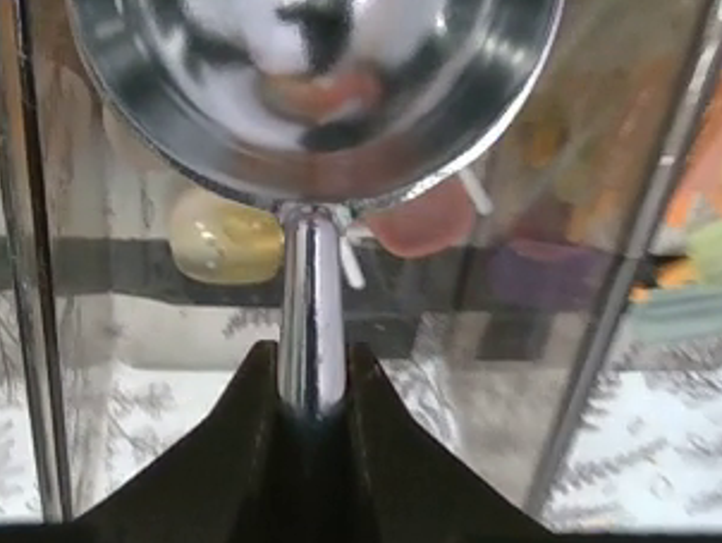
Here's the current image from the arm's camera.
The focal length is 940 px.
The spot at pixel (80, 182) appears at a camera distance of 17.8cm.
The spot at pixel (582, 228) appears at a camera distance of 19.8cm.
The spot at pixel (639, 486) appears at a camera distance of 26.6cm.
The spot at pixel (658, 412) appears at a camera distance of 24.6cm.
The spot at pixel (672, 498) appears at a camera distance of 27.1cm.
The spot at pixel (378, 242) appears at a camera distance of 19.3cm.
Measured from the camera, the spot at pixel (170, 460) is 9.5cm away.
